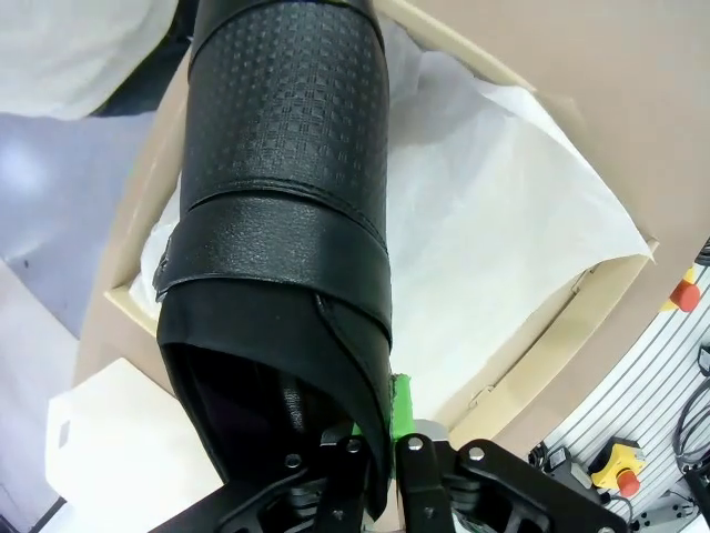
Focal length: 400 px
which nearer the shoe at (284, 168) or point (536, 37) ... shoe at (284, 168)
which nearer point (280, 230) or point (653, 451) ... point (280, 230)
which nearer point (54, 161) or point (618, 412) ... point (618, 412)
